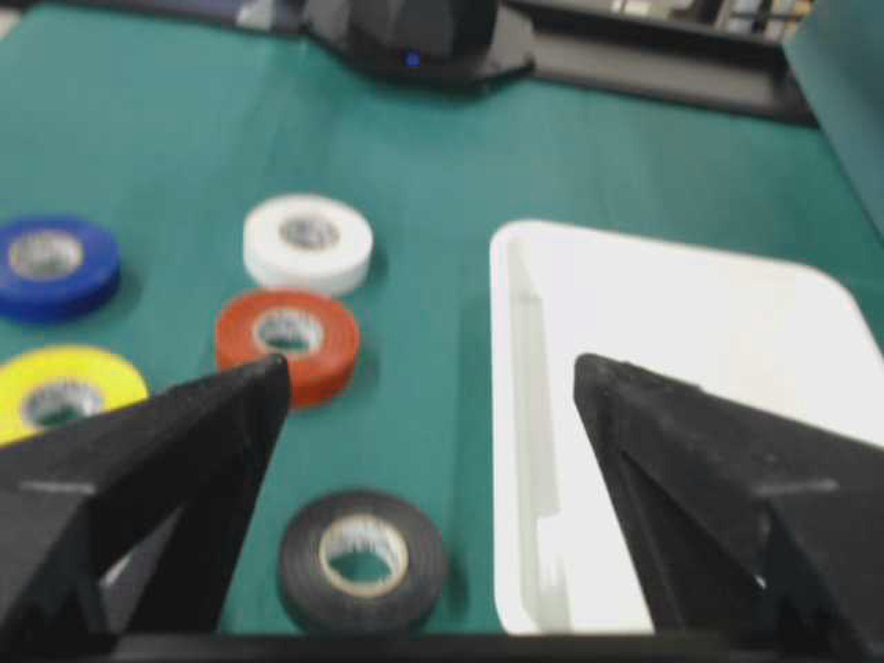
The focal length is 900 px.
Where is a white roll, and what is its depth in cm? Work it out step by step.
Location: (305, 242)
Opposite edges: (245, 236), (371, 251)
Size in pixels = √((371 − 245)² + (251 − 236)²) = 127 px
Real size ≈ 7.3 cm
Distance from the camera = focal length × real size ÷ size in pixels = 900 × 7.3 ÷ 127 = 51.7 cm
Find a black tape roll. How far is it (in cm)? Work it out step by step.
Location: (351, 521)
Opposite edges: (281, 562), (446, 562)
Size in pixels = 446 − 281 = 165 px
Real size ≈ 6.8 cm
Distance from the camera = focal length × real size ÷ size in pixels = 900 × 6.8 ÷ 165 = 37.1 cm
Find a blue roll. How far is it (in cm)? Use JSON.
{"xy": [60, 261], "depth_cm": 48.3}
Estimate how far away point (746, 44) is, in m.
0.92
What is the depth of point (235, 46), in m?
0.74
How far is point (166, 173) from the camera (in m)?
0.59
